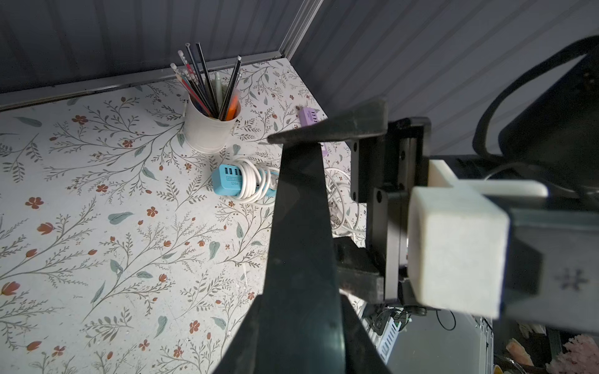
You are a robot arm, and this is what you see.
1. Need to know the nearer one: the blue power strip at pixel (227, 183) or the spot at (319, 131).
spot at (319, 131)
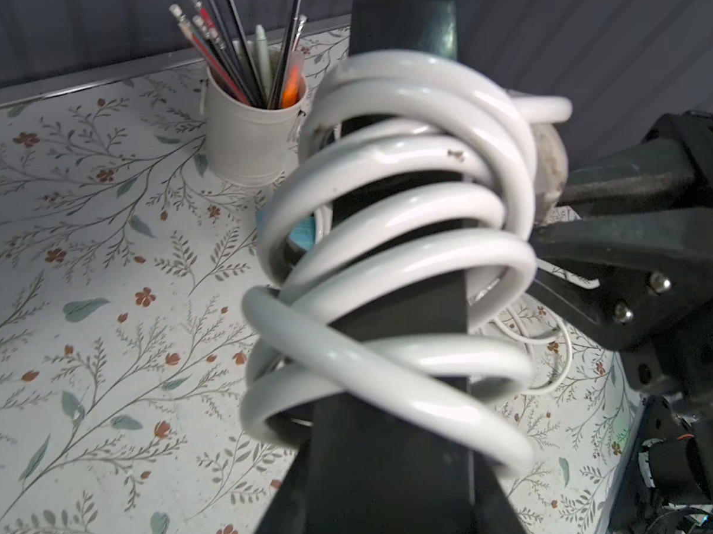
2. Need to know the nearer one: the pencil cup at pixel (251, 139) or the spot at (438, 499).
spot at (438, 499)
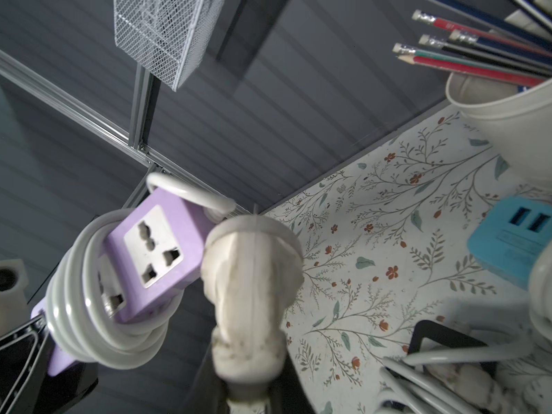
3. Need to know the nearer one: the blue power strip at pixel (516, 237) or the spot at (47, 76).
blue power strip at pixel (516, 237)
